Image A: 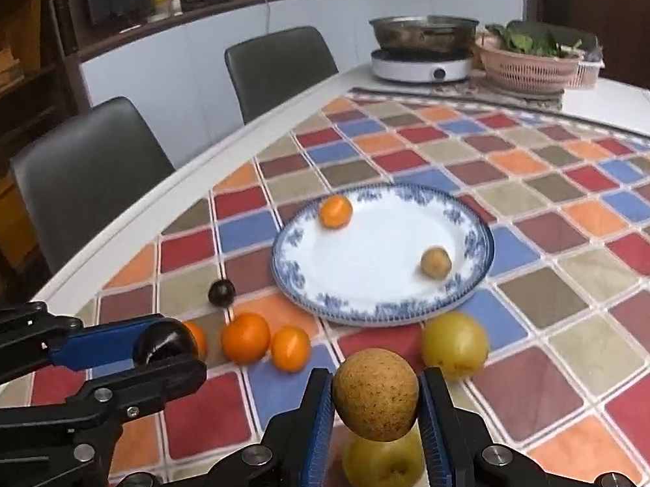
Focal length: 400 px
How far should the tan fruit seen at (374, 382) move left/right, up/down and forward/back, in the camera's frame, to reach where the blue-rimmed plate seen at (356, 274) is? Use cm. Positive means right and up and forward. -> [-1.8, 2.7, 27.1]
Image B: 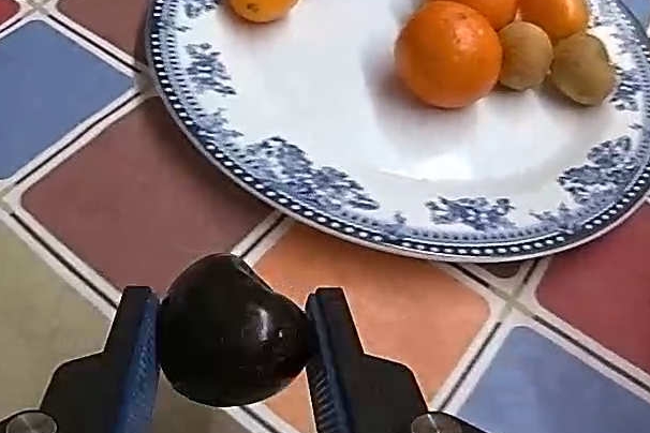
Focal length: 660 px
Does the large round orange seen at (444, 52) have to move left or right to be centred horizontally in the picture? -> left
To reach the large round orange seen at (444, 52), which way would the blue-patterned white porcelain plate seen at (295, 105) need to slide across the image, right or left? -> right
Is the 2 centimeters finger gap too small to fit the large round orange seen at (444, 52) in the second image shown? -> yes
